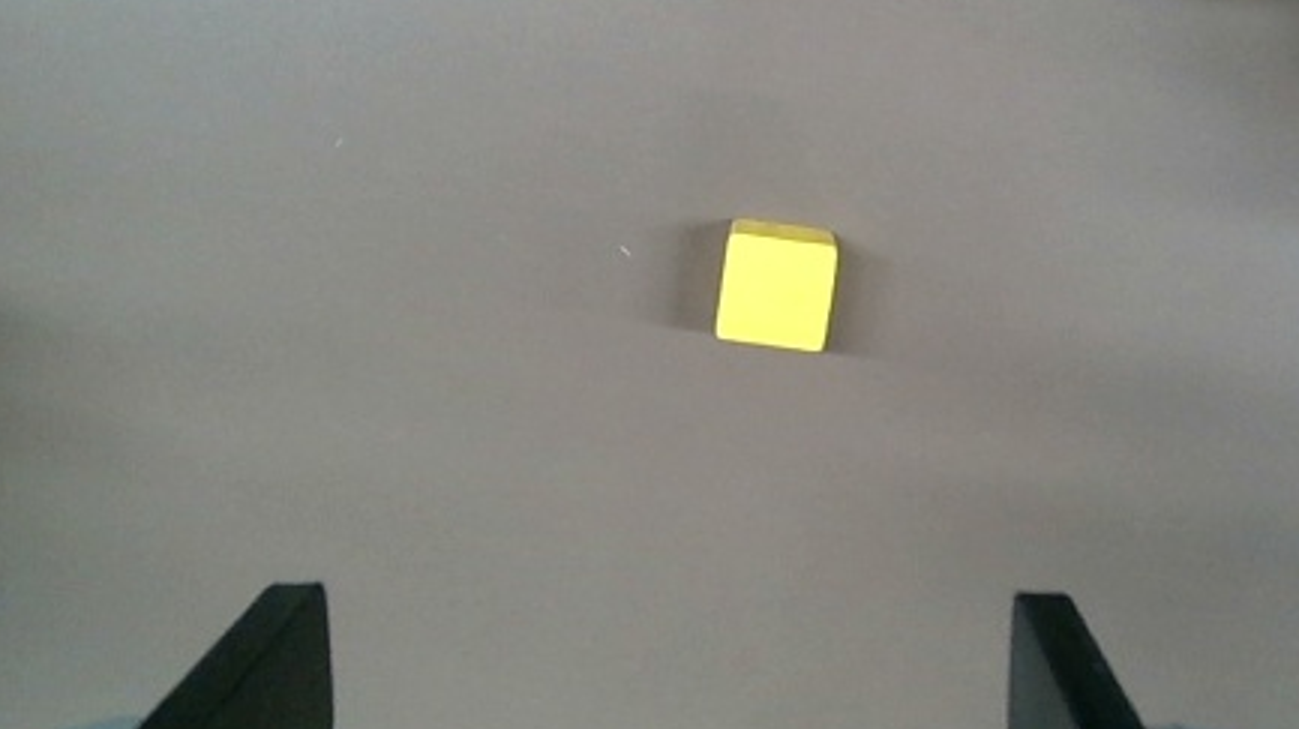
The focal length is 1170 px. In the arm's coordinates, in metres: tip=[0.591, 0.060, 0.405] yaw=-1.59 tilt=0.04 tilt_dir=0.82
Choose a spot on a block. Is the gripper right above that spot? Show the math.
Block: pixel (775, 286)
Going straight down, the gripper lands at: (747, 258)
Gap right in the picture: about 0.012 m
Gap up in the picture: about -0.013 m
Picture right, in the arm's axes = (cos(yaw), sin(yaw)) = (cos(-1.59), sin(-1.59)) = (-0.019, -1.000)
Picture up, in the arm's axes = (-sin(yaw), cos(yaw)) = (1.000, -0.019)
Move = gap right * picture right + gap up * picture up = 0.012 * (-0.019, -1.000) + (-0.013) * (1.000, -0.019) = (-0.013, -0.012) m
Target = tip + move = (0.591, 0.060) + (-0.013, -0.012) = (0.578, 0.048) m
Length of the move = sqrt((-0.013)^2 + (-0.012)^2) = 0.018 m
Lined up (within 0.02 m)? 0.018 < 0.02, so yes
